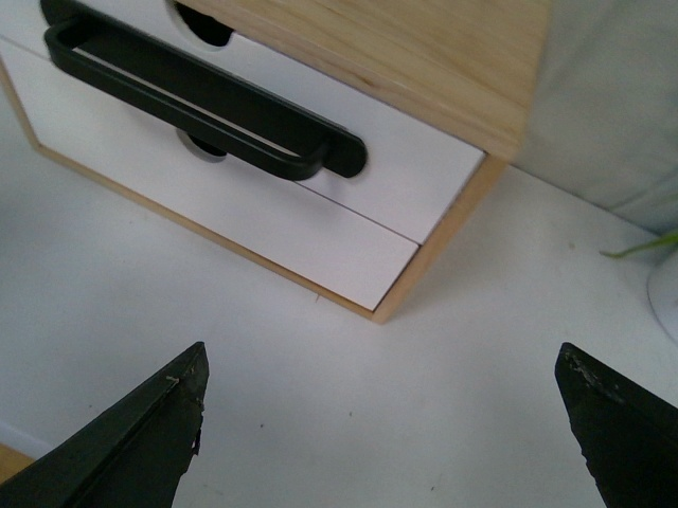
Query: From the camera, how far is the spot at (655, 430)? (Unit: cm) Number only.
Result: 7.2
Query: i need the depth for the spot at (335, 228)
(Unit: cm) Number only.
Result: 29.0
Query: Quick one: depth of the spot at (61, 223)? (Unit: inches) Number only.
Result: 13.6
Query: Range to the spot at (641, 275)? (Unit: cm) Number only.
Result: 49.9
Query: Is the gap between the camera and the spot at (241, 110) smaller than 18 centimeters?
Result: no
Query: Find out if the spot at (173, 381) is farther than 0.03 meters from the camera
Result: yes
